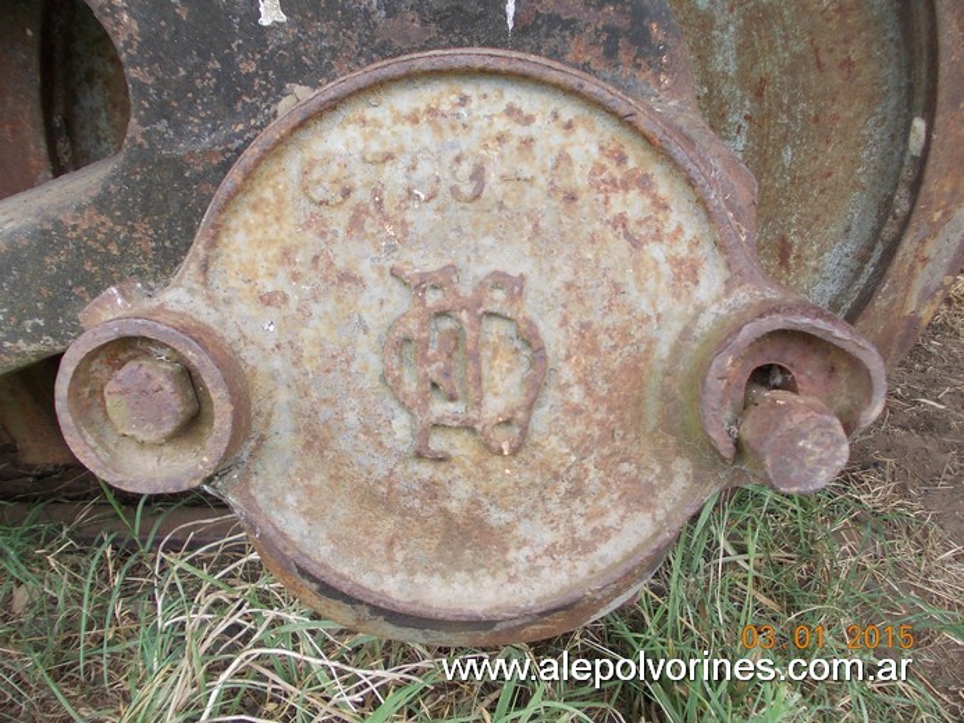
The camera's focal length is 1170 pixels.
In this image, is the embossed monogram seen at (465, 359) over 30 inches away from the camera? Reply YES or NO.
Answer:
NO.
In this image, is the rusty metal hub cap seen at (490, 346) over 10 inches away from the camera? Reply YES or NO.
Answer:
YES.
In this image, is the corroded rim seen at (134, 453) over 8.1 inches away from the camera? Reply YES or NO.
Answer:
YES.
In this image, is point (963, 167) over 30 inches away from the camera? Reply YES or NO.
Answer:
NO.
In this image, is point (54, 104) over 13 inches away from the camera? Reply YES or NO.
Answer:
YES.
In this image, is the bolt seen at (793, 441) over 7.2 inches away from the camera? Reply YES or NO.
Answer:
YES.
